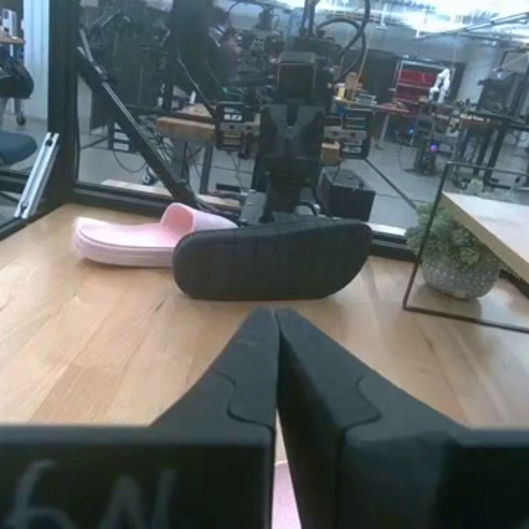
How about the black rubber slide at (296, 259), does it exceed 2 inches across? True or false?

true

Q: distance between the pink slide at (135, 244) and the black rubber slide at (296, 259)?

7.4 inches

